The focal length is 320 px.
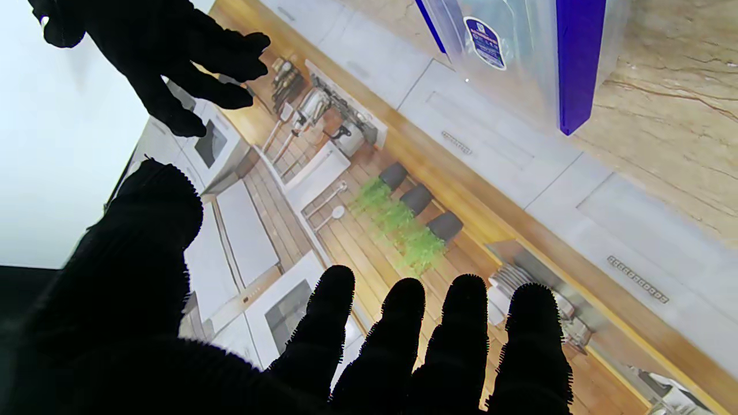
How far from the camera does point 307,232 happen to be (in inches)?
28.14

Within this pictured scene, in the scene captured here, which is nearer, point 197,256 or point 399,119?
point 399,119

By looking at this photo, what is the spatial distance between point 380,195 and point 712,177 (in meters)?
0.472

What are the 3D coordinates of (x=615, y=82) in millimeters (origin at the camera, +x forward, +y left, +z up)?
(289, -236, 126)

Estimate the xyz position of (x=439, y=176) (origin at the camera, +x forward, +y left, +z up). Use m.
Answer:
(0.611, -0.151, 0.082)

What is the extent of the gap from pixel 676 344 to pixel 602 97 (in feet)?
1.038

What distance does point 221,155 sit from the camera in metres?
1.002

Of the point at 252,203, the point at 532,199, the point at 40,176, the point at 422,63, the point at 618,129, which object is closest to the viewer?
the point at 618,129

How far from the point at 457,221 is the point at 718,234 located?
319mm

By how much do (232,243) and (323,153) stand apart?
335mm

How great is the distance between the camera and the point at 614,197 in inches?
17.81

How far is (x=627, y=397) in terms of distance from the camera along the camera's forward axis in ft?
1.313

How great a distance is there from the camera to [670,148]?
304 mm

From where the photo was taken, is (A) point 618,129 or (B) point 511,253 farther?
(B) point 511,253

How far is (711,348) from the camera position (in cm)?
36.3

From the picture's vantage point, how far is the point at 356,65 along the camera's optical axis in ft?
2.568

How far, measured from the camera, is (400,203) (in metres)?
0.631

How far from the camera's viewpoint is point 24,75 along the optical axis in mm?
919

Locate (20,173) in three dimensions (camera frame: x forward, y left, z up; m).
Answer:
(1.118, 1.233, 0.161)

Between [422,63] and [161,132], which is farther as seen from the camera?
[161,132]

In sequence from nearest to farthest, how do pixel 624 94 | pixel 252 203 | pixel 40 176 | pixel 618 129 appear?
pixel 624 94 < pixel 618 129 < pixel 252 203 < pixel 40 176

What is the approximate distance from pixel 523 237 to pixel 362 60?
561mm

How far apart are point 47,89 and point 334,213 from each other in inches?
41.26
